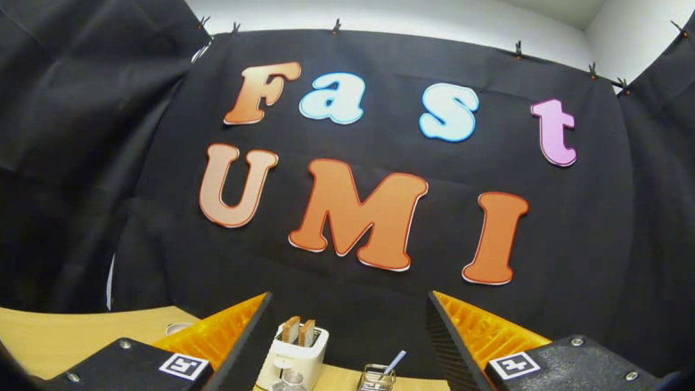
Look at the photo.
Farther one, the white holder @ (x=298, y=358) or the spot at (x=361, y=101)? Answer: the spot at (x=361, y=101)
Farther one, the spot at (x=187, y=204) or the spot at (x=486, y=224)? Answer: the spot at (x=187, y=204)
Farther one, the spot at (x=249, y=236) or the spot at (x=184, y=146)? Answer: the spot at (x=184, y=146)
